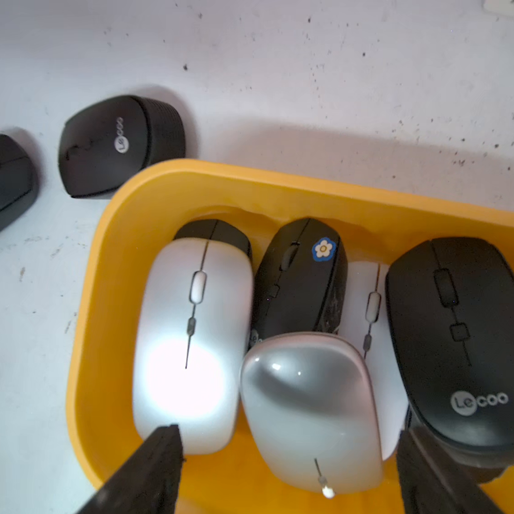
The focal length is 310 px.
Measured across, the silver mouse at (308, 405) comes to 0.059 meters.
